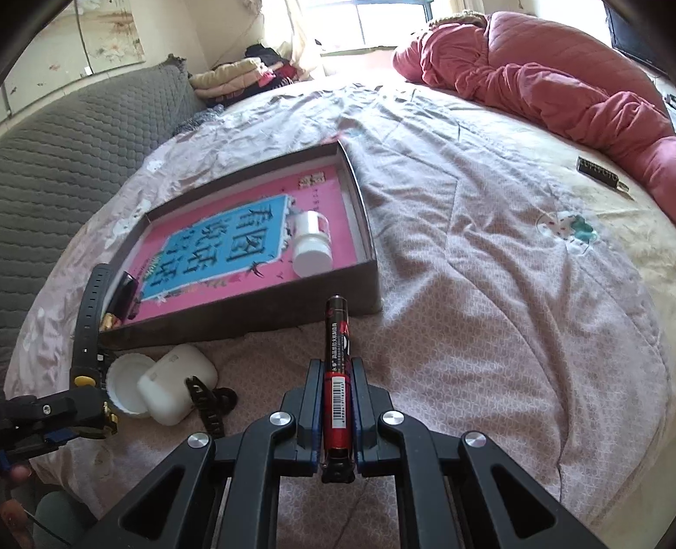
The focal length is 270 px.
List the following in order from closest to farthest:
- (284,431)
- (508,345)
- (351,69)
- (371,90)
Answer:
(284,431) < (508,345) < (371,90) < (351,69)

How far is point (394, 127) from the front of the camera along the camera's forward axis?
16.25 inches

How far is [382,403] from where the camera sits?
87 mm

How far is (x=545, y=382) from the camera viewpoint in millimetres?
105

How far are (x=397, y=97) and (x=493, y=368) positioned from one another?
0.659m

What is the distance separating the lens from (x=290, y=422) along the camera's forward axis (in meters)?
0.072

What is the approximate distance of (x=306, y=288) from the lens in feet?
0.468

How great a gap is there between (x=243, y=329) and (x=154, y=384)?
0.244 feet

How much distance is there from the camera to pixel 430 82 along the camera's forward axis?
678 millimetres

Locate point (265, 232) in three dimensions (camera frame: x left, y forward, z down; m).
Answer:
(0.067, 0.239, -0.039)

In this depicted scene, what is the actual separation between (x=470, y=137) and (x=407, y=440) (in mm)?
429

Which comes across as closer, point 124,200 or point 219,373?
point 219,373

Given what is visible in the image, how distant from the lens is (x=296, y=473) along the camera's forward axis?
0.060m

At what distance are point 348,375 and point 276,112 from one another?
2.574ft

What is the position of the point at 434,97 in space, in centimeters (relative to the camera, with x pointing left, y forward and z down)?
(-25.7, 57.3, -48.4)

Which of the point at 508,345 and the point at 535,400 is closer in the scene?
the point at 535,400

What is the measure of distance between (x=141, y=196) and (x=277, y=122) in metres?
0.363

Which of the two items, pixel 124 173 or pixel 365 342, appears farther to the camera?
pixel 124 173

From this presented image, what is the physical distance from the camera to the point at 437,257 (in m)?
0.166

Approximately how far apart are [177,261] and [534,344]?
317 mm

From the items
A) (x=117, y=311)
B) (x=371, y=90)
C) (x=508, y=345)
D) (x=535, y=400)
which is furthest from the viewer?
(x=371, y=90)

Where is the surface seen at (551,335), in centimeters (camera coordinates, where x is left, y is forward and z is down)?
(-12.8, 11.8, 3.3)

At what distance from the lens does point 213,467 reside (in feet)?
0.180
